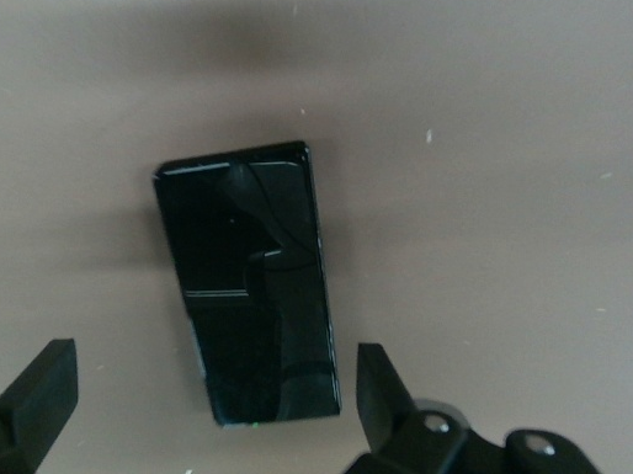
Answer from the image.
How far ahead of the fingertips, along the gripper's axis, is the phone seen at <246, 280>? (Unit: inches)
Approx. 2.4 in.

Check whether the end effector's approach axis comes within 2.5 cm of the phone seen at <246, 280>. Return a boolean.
True

